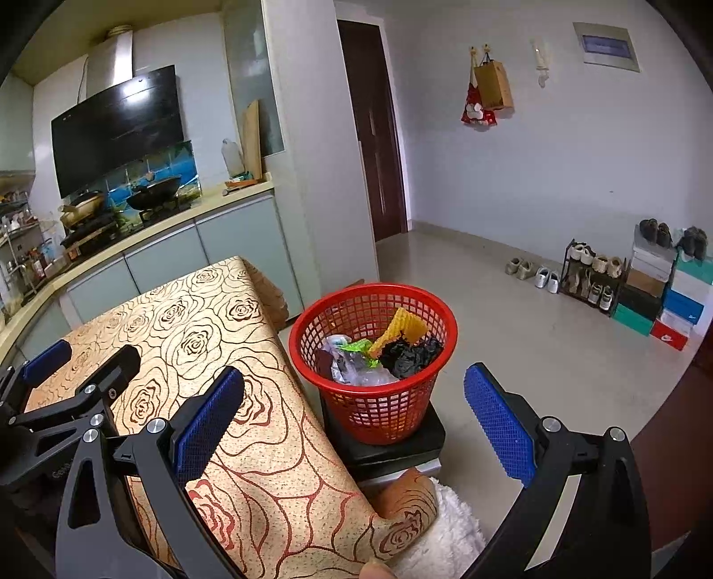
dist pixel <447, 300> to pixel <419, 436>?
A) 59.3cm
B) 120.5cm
B
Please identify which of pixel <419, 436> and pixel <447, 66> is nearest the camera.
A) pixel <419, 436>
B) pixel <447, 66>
A
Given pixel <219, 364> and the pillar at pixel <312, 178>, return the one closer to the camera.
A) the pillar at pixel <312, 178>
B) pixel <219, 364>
B
